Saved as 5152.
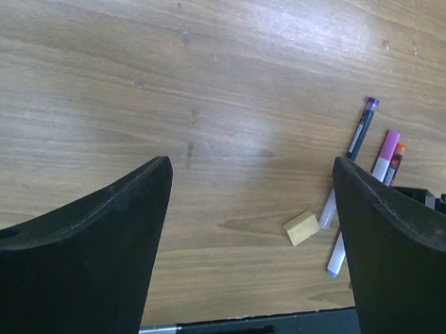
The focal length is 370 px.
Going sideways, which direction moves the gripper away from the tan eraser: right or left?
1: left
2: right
1
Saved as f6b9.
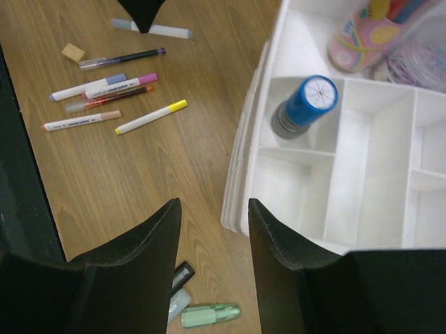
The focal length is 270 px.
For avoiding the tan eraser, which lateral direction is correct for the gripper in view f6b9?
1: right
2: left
1
